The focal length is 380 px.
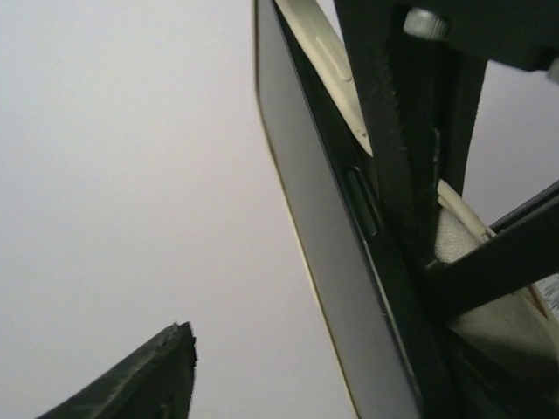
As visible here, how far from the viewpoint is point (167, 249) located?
424mm

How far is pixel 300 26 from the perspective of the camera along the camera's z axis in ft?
0.313

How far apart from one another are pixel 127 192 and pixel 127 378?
372mm

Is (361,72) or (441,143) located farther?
(441,143)

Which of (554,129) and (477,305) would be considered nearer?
(477,305)

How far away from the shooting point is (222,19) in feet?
1.258

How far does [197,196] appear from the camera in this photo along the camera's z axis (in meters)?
0.416

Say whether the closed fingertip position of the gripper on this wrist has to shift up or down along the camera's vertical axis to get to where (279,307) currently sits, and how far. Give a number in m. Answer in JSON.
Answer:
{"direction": "down", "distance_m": 0.080}

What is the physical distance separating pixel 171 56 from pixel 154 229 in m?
0.182

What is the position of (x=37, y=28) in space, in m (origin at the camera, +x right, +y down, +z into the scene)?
(-0.236, -0.178, 0.377)

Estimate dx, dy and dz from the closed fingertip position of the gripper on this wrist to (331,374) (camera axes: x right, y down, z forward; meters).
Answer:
(0.057, 0.166, 0.361)

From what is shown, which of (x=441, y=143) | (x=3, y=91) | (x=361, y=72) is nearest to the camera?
(x=361, y=72)

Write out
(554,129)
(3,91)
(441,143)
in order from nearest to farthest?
(441,143) < (3,91) < (554,129)

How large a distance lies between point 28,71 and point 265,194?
10.50 inches

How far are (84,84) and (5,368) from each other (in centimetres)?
33.0

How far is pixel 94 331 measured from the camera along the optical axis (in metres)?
0.436

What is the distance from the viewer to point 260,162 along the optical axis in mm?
411

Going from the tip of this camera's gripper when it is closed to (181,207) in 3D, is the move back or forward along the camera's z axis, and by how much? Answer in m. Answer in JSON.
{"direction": "forward", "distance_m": 0.322}

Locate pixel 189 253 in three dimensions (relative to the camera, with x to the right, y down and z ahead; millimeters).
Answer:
(-99, 49, 426)

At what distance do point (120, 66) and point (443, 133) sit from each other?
0.382 m

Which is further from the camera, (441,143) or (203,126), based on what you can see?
(203,126)

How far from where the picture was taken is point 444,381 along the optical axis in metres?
0.070

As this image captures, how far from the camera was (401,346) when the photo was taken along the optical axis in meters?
0.073

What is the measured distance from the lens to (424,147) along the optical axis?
76 mm

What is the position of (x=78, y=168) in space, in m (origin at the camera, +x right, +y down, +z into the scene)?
(-0.210, -0.043, 0.403)

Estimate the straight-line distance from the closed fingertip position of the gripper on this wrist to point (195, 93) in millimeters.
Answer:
351
